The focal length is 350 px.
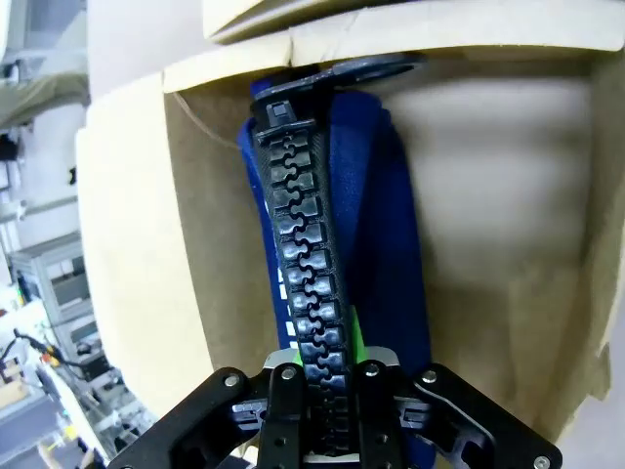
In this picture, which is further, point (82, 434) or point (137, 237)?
point (82, 434)

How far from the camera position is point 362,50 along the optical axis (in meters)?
0.109

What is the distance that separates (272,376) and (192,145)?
0.373ft

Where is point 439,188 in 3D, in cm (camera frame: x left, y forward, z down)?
(-6.6, 17.6, -2.8)

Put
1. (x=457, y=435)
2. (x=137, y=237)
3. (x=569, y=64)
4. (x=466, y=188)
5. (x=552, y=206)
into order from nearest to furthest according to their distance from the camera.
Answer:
(x=457, y=435) → (x=569, y=64) → (x=552, y=206) → (x=466, y=188) → (x=137, y=237)

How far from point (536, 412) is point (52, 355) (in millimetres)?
1726

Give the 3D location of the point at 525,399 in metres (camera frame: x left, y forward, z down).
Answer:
(-0.130, 0.175, 0.096)

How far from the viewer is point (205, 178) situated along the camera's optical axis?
167 mm

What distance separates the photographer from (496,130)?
0.495ft

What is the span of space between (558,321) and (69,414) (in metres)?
2.231

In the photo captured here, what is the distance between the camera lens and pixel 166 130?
0.496 feet

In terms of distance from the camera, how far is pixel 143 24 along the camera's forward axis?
26.1 centimetres

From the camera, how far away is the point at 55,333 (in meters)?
1.229

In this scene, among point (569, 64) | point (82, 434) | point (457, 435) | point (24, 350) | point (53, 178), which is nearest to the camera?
point (457, 435)

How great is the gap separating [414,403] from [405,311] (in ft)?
0.226

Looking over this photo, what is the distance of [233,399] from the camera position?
9.5 centimetres

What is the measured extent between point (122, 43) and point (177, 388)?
323 mm

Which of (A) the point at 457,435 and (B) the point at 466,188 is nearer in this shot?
(A) the point at 457,435

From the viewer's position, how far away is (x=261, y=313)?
0.199 m

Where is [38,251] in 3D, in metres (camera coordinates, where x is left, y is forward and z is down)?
(1.328, 1.360, 0.048)

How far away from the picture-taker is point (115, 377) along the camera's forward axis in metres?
1.661

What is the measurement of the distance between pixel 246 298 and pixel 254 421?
99 millimetres
